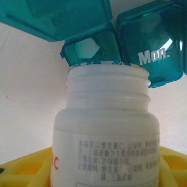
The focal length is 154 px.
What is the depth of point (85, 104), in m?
0.059
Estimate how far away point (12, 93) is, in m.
0.116
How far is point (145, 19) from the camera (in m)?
0.071
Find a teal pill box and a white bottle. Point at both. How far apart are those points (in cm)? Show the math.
Teal pill box: at (161, 43), depth ≈ 7.8 cm
White bottle: at (107, 117), depth ≈ 5.4 cm
Offset across the image ≈ 4.5 cm
Depth offset = 7.8 - 5.4 = 2.4 cm
Distance = √(offset across the image² + depth offset²) = √(4.5² + 2.4²) = 5.1 cm
